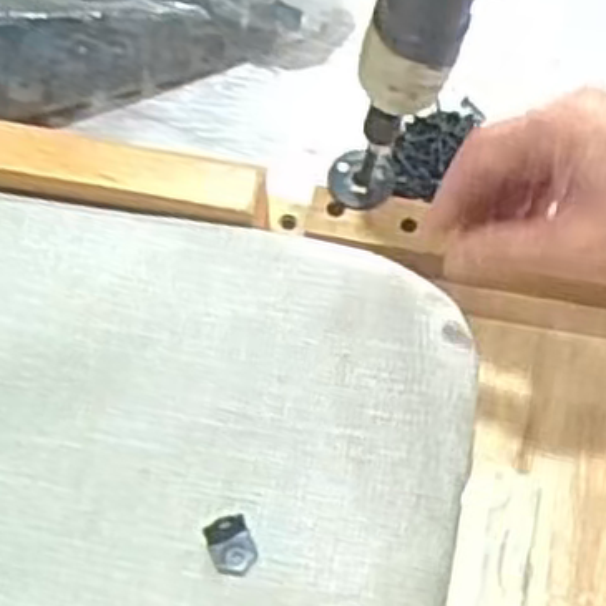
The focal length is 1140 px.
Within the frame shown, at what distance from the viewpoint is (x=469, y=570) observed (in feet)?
1.54

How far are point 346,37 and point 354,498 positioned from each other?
32.4 cm

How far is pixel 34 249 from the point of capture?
55.0 cm

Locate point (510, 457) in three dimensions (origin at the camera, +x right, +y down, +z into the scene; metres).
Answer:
(0.104, 0.077, 0.561)

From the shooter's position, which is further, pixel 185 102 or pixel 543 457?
pixel 185 102

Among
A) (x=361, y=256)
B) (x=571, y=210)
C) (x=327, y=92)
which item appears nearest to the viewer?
(x=571, y=210)

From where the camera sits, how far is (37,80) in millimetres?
657

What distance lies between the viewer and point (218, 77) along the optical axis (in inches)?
26.95

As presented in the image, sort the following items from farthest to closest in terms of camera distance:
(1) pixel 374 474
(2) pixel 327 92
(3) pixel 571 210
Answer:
(2) pixel 327 92
(1) pixel 374 474
(3) pixel 571 210

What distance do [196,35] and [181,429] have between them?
0.875 feet

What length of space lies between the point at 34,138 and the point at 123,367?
0.436ft

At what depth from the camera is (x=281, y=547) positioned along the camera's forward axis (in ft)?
1.57

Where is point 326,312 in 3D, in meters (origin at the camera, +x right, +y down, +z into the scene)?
(0.011, 0.005, 0.532)

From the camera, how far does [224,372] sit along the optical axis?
518mm

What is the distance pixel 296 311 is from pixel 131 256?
8.4 cm

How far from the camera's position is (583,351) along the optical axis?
1.935 ft

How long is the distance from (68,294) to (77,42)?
185 millimetres

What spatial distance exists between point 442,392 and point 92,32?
29.8cm

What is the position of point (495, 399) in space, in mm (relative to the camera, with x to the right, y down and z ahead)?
(99, 49, 576)

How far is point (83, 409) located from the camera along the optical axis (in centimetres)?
51.0

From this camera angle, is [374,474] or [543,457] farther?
[543,457]

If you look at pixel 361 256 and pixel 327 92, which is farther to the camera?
pixel 327 92

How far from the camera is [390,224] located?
0.60 metres
